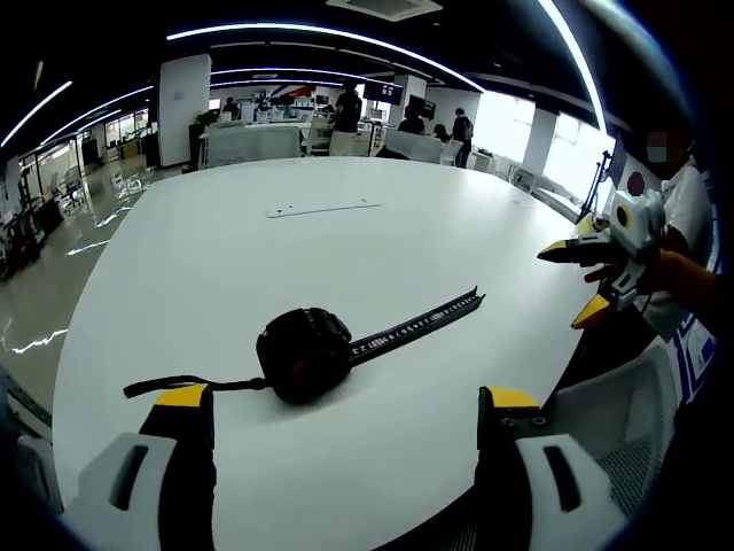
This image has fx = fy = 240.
> At what distance from the camera does the surface at column 489, row 186 appear in centimeters?
~115.3 cm
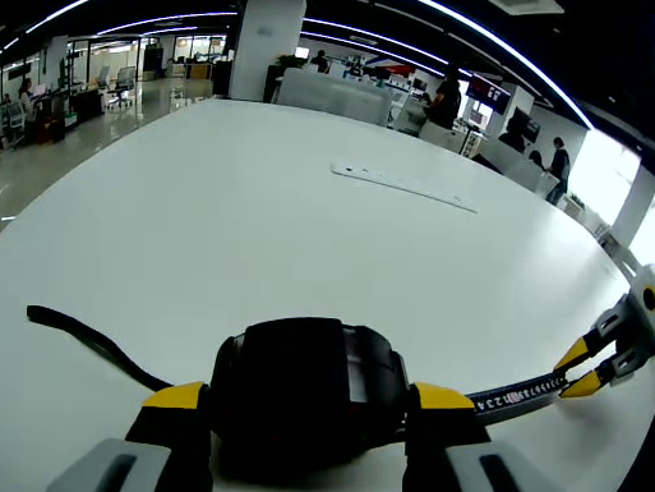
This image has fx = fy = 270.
> At what distance from the camera does the surface at column 330, row 129 appear in centimeters?
~68.0 cm
